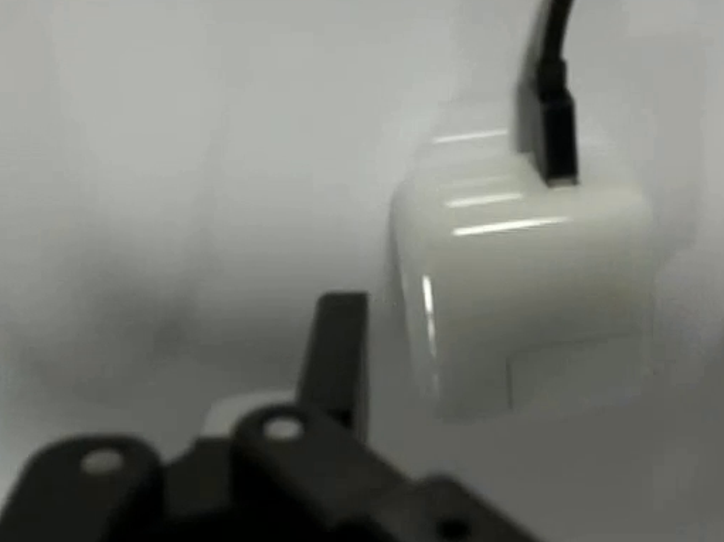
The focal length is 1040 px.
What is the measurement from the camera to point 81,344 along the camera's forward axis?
221 mm

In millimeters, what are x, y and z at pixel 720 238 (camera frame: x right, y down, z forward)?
(75, -7, 213)

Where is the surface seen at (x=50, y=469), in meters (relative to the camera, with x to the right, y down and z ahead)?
(-0.031, 0.020, 0.110)

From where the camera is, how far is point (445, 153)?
201mm

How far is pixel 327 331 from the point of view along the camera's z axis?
143 millimetres

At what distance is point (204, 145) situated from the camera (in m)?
0.200

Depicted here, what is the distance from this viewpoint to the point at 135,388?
0.226 metres

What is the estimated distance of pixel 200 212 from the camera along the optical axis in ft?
0.678

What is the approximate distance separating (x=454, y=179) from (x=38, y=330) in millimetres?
91

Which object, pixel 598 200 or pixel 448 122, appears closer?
pixel 598 200

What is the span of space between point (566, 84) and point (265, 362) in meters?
0.088

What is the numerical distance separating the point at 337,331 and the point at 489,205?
4.8 centimetres

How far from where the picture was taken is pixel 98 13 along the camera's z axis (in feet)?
0.613

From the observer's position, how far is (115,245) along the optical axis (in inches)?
8.24

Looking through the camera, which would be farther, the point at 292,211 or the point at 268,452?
the point at 292,211

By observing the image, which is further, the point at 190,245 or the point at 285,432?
the point at 190,245

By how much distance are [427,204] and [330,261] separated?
0.114 feet
